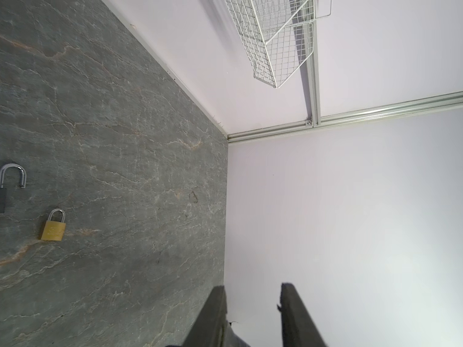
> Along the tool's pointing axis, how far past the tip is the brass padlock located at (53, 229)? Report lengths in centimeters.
17.1cm.
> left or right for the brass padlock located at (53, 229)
Left.
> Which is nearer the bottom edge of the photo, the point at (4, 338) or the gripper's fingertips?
The point at (4, 338).
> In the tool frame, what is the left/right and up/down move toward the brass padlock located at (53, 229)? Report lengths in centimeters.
27.3cm to the left and 10.0cm down.
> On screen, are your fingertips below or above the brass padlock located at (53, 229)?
Below.
